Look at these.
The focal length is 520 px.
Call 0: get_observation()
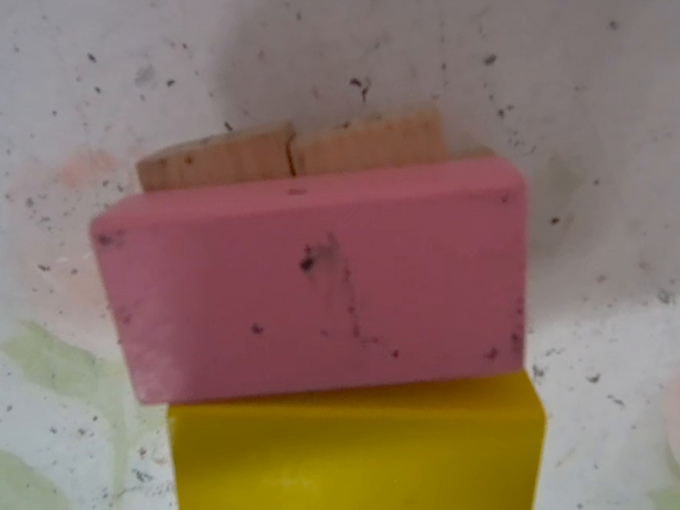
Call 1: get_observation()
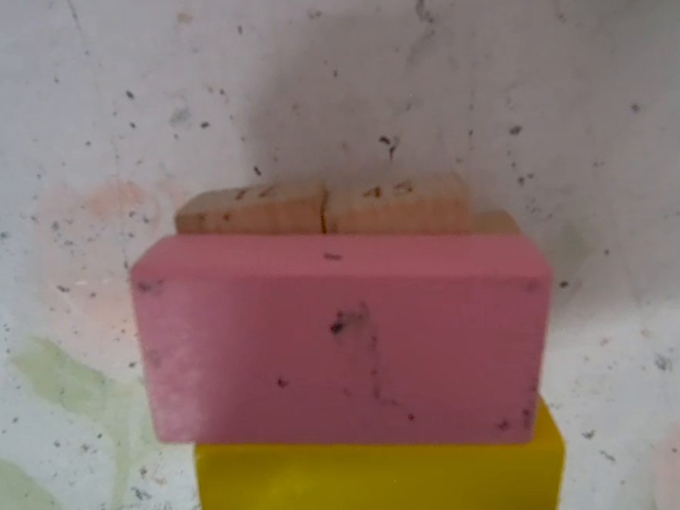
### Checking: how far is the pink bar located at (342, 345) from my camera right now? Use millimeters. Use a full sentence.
The pink bar located at (342, 345) is at a depth of 77mm.

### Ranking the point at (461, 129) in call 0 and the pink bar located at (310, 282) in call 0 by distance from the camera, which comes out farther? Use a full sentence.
Of the point at (461, 129) in call 0 and the pink bar located at (310, 282) in call 0, the more remote from the camera is the point at (461, 129) in call 0.

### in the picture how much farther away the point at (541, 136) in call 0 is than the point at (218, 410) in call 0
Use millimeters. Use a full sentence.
The point at (541, 136) in call 0 is more remote from the camera than the point at (218, 410) in call 0 by 26mm.

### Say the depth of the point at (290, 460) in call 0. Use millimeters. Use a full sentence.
Looking through the camera, the point at (290, 460) in call 0 is about 83mm away.

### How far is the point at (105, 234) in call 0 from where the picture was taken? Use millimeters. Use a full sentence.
Relative to the camera, the point at (105, 234) in call 0 sits at a depth of 74mm.

